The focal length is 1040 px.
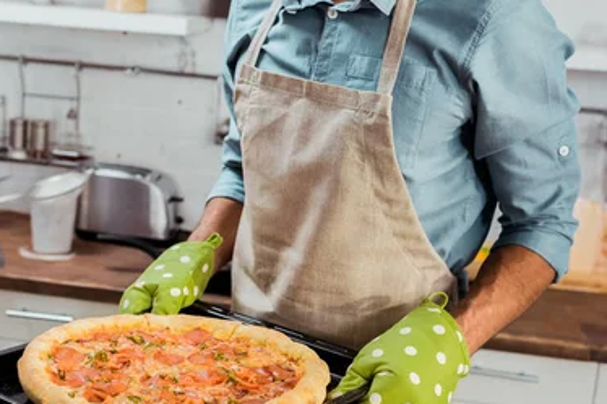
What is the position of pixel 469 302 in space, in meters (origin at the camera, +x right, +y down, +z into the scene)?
(0.23, 0.14, 1.48)

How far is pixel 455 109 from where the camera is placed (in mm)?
1438

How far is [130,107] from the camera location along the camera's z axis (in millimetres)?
2893

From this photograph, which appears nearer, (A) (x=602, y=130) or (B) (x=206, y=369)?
(B) (x=206, y=369)

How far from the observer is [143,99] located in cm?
289

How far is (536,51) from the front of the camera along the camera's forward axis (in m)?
1.41

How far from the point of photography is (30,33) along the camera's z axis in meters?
2.89

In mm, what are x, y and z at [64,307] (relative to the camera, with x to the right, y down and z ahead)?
(-552, 243, 2375)

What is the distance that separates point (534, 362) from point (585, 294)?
1.45 ft

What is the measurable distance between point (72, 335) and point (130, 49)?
1.52 m

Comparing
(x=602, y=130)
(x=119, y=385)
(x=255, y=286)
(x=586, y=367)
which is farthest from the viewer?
(x=602, y=130)

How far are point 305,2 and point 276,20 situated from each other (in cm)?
10

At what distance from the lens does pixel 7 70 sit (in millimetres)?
2912

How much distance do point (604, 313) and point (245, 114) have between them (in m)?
1.27

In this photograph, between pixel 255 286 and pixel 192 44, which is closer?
pixel 255 286

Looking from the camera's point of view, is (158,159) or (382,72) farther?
(158,159)

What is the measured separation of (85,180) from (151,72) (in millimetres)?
401

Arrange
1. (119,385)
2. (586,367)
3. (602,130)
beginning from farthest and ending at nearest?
(602,130), (586,367), (119,385)

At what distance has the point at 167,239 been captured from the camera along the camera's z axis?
8.85ft

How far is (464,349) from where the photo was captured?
4.43 ft

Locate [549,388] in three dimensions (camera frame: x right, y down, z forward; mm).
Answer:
(528, 402, 2282)

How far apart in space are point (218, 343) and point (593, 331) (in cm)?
113

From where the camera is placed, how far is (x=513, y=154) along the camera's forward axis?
142cm
